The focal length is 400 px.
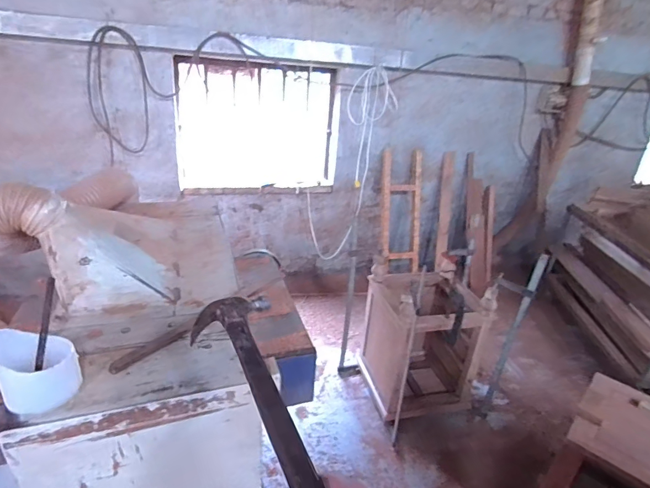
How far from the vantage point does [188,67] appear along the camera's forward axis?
84.68 inches

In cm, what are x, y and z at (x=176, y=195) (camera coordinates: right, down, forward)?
(-89.2, -29.1, 241.7)

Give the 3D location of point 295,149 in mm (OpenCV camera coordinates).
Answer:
(-190, -611, 2606)

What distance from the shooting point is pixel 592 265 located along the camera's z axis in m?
2.487

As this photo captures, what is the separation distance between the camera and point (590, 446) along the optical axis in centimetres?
110.2

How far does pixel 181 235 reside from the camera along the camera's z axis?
111.2cm

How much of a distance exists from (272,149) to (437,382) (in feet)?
5.549

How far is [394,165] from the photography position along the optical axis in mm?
2680

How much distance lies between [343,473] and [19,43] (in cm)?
235.4

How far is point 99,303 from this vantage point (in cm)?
77.8

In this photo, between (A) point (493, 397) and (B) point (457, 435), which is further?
(A) point (493, 397)

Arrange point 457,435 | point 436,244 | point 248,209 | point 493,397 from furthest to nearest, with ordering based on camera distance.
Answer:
point 436,244 > point 248,209 > point 493,397 > point 457,435

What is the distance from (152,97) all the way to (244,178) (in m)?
0.712

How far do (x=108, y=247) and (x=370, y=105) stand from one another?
6.400ft

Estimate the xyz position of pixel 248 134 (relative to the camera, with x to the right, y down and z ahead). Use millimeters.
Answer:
(-477, -678, 2503)

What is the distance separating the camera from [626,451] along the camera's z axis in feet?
3.508

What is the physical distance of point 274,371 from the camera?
0.719 metres

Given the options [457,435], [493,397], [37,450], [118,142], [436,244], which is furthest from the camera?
[436,244]

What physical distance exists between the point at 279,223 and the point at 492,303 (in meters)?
1.476

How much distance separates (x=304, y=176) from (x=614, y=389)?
78.70 inches

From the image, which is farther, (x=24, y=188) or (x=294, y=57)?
(x=294, y=57)

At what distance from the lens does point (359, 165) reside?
8.437 feet

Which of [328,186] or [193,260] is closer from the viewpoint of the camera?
[193,260]
